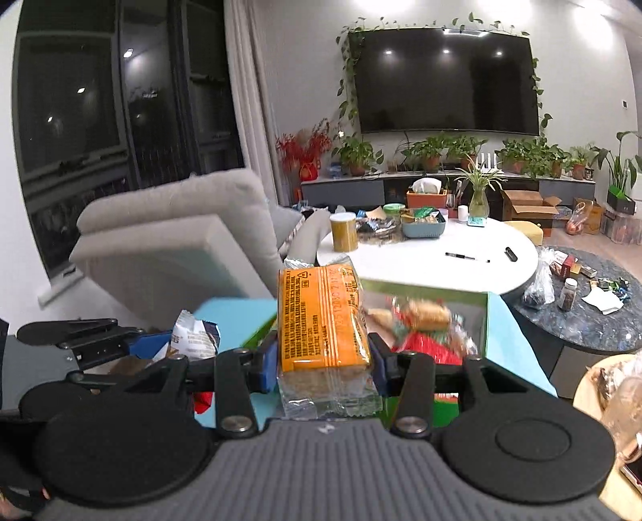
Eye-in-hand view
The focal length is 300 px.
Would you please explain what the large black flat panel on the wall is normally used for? It is a television, normally used for watching programmes and films.
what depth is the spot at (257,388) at 92 millimetres
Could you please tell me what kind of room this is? A living room
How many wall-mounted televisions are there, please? Just one
